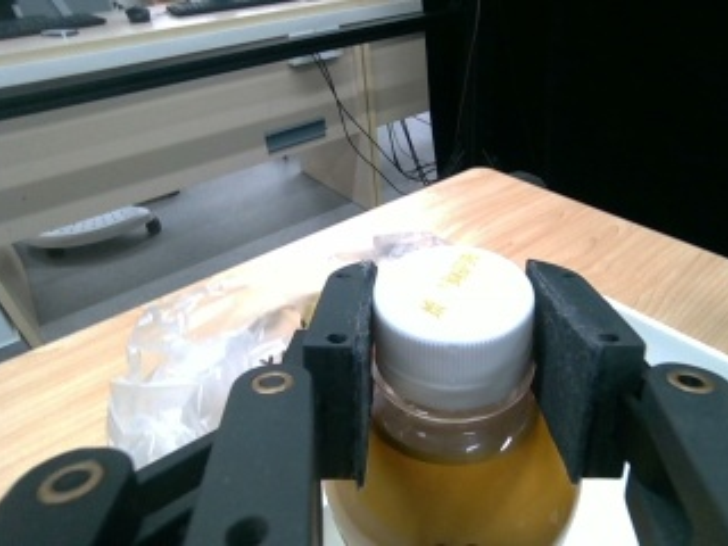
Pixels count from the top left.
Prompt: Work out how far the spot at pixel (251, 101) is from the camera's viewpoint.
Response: 1487 mm

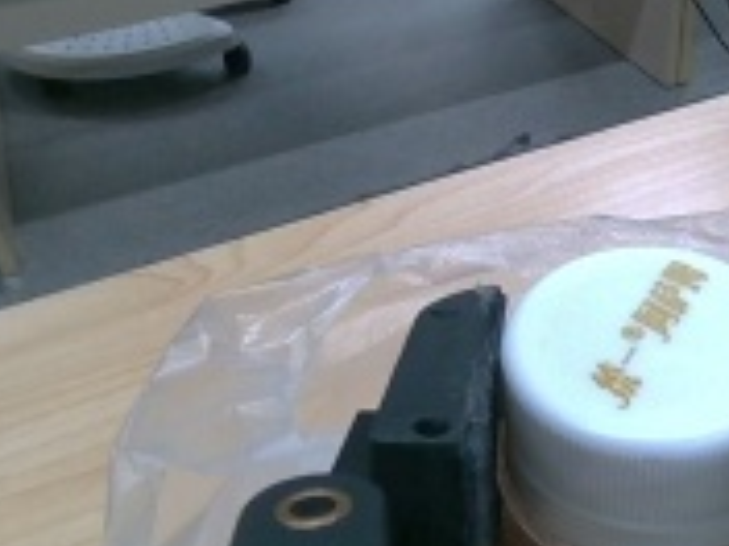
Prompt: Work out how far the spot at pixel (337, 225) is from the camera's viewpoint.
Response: 398 mm

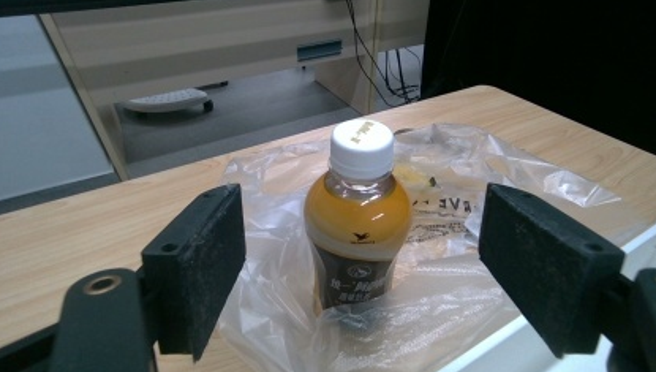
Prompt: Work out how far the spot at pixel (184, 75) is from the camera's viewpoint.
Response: 1288 mm

